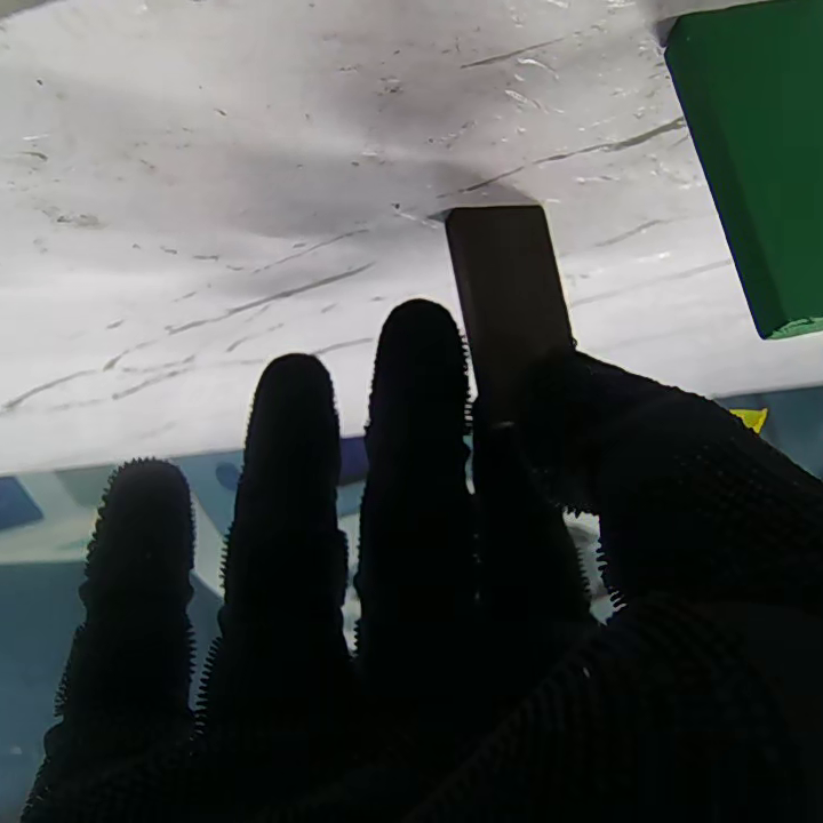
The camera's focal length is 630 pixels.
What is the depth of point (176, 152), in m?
0.090
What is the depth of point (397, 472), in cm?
10.6
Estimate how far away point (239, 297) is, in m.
0.147
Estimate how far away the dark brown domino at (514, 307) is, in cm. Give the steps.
Actual span ≈ 1.9 cm
Edge pixels: (463, 318), (564, 298)
Apparent span = sqrt((564 - 463)^2 + (318 - 298)^2) = 103 px
Depth = focal length * actual span / apparent span = 630 * 1.9 / 103 = 11.6 cm
